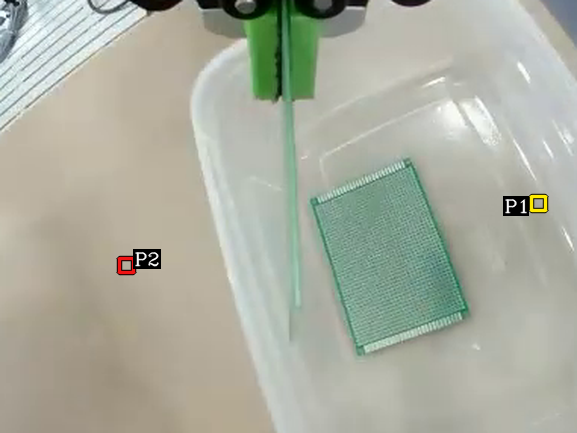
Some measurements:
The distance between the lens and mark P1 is 338 millimetres.
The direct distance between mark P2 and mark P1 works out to 331 millimetres.
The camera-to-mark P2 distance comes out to 454 millimetres.
